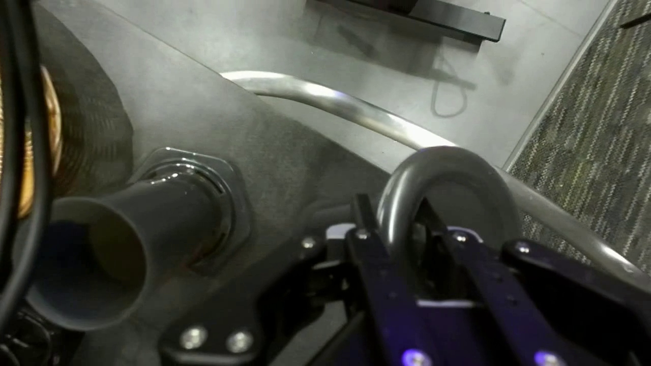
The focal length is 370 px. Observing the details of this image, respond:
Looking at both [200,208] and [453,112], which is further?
[453,112]

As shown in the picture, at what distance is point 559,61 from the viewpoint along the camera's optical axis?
3.728 ft

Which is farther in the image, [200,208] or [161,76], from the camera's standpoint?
[161,76]

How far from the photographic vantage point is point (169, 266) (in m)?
0.189

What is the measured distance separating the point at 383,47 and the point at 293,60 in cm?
25.6

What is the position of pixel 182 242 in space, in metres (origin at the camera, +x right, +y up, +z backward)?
(-0.078, -0.033, -0.204)

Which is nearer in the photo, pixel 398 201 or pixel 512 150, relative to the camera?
pixel 398 201

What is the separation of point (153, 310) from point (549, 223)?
1.268ft

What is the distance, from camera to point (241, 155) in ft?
0.929

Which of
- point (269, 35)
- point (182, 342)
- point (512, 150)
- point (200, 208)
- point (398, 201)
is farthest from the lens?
point (512, 150)

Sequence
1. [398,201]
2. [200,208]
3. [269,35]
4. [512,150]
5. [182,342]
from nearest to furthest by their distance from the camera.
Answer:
[182,342], [398,201], [200,208], [269,35], [512,150]

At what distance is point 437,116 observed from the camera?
1083 millimetres

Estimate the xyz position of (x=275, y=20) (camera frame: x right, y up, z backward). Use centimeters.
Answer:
(-14.1, 45.5, -104.5)

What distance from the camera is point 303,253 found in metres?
0.114

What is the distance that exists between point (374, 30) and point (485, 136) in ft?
1.486

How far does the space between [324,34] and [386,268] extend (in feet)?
3.433

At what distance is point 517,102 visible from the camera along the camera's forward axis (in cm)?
114.4

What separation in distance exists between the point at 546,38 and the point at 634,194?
22.19 inches

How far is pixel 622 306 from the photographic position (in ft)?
0.310

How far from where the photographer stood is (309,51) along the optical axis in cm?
105.4

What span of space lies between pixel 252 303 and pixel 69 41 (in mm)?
284

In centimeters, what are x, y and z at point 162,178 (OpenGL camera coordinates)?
(-11.7, 0.3, -26.8)

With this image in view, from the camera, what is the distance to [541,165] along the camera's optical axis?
1.165 m
